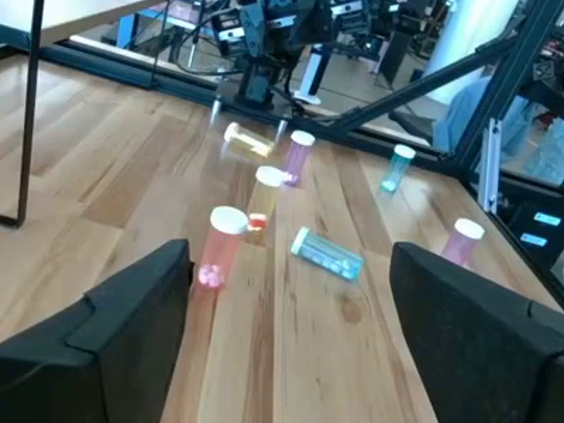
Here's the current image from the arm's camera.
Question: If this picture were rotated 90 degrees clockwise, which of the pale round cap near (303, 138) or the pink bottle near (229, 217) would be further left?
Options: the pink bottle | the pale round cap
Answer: the pink bottle

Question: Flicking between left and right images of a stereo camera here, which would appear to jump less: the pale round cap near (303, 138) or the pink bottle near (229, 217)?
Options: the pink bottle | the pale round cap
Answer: the pale round cap

